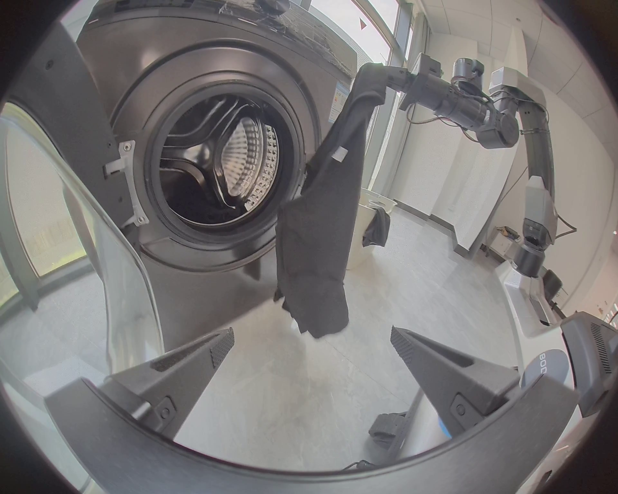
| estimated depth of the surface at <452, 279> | 96.0cm. |
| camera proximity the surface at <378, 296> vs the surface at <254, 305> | The surface at <254, 305>. |
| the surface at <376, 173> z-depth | 199.9cm. |
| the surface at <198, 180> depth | 44.8cm. |
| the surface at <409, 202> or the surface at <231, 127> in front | The surface at <231, 127>. |
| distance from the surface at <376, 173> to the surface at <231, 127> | 201.0cm. |
